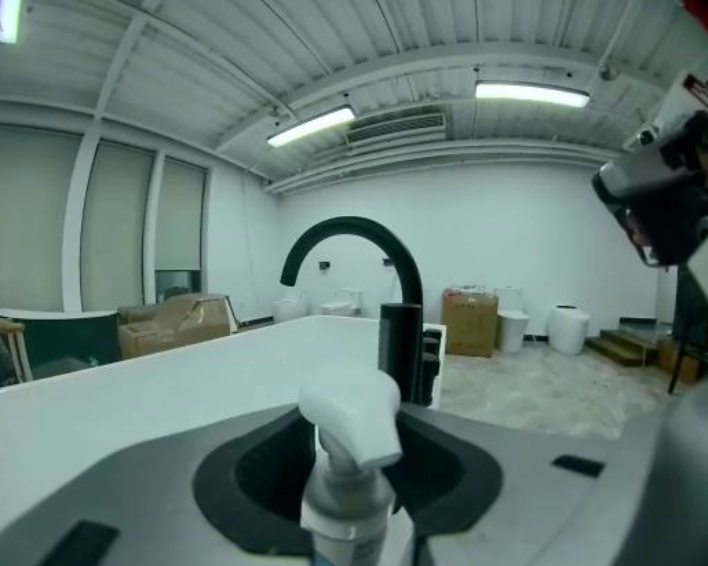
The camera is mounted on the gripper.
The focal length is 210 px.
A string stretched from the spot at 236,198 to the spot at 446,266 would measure 351 centimetres.
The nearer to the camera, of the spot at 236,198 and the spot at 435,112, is the spot at 435,112.
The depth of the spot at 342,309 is 281 centimetres.
